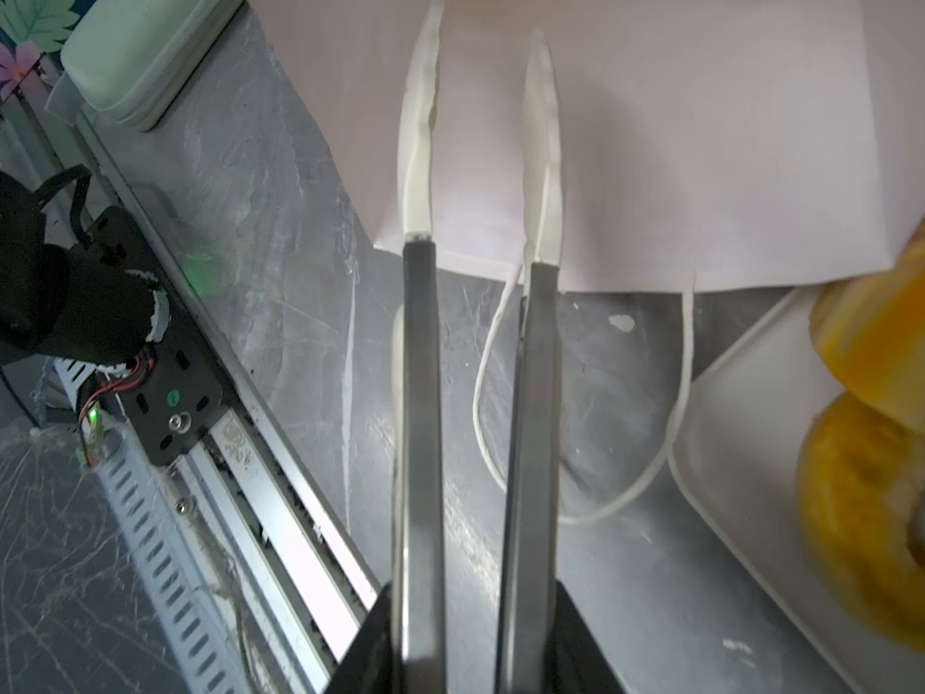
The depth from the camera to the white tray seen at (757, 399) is 19.9 centimeters.
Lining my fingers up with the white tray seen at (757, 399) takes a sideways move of 13.7 centimeters right.
